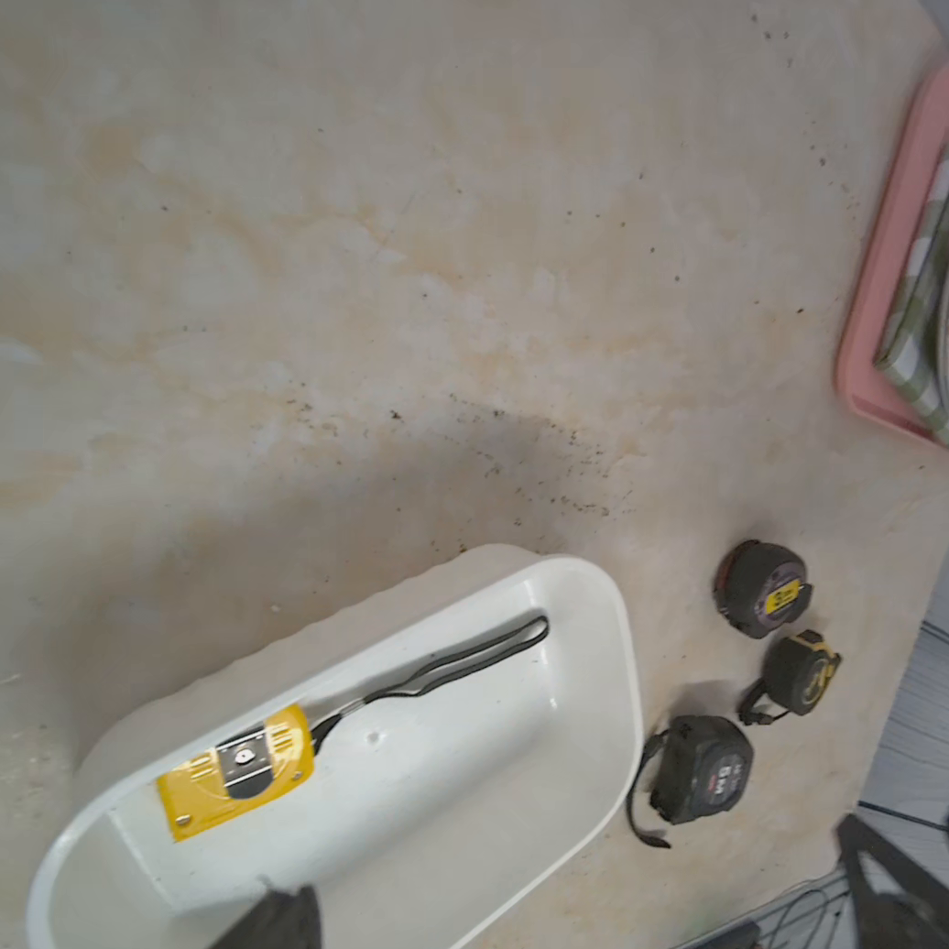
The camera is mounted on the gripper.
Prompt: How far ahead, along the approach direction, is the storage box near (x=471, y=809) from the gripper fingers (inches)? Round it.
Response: About 7 inches

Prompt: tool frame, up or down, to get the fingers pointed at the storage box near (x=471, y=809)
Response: Down

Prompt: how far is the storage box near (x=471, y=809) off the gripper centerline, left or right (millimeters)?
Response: 52 millimeters to the left

